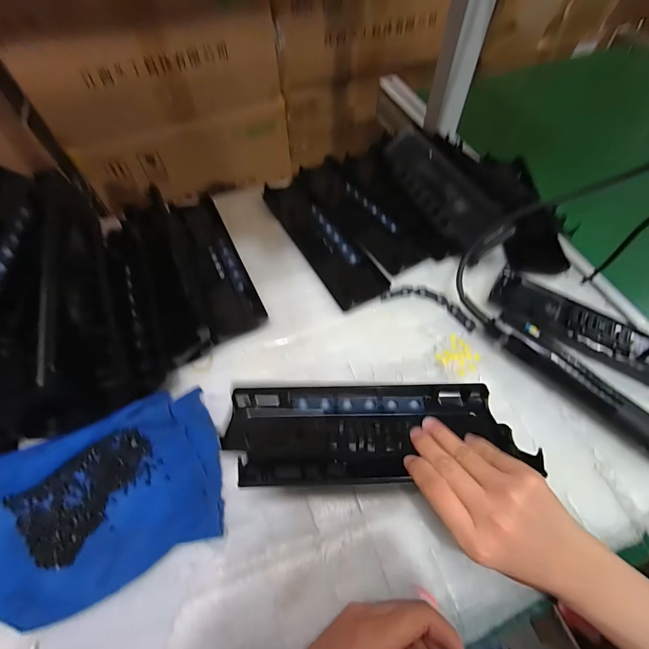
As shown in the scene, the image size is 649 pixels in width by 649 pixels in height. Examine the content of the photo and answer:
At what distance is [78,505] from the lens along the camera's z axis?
0.31 metres

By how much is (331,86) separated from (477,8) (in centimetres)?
63.2

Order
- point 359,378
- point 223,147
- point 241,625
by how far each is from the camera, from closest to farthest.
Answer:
point 241,625 < point 359,378 < point 223,147

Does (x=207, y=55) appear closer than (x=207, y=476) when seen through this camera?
No

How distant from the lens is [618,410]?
324mm

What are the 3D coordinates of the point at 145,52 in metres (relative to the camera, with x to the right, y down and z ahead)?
(-0.383, -0.581, 0.735)

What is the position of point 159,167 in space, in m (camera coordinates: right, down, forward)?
(-0.440, -0.418, 0.917)

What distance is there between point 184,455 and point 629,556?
1.332ft

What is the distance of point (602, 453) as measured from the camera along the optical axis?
0.33m

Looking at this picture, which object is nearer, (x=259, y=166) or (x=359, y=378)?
(x=359, y=378)

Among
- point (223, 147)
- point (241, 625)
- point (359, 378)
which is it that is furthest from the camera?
point (223, 147)

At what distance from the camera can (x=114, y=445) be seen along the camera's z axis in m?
0.34

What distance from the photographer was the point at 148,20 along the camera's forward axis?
69.7 cm

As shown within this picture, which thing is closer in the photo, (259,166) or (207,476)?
(207,476)

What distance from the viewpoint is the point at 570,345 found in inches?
15.51

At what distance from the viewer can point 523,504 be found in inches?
9.24

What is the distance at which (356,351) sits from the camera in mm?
391

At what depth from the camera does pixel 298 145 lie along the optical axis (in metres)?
1.08

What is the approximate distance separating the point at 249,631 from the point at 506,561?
197 millimetres

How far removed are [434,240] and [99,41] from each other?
793 mm

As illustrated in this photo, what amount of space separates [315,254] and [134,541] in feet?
1.18

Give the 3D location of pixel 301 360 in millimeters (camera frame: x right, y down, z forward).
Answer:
(-26, 40, 385)

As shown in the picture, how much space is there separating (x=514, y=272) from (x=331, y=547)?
0.37m
